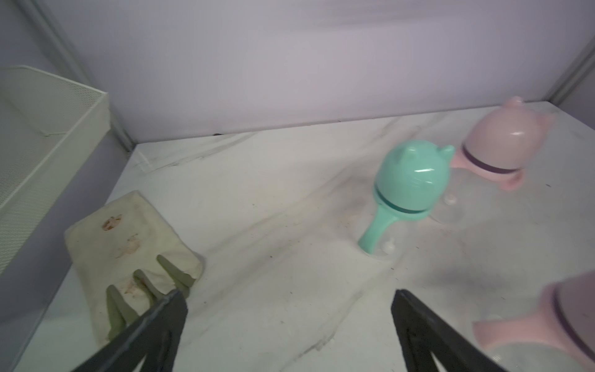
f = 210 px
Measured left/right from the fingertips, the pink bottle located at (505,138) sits 24 cm to the right.
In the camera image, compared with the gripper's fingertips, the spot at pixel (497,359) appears lower.
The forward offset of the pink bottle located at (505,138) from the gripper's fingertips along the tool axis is 17 cm.
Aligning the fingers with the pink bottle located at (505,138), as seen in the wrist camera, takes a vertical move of 2 cm up.
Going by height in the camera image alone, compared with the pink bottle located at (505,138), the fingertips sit lower.
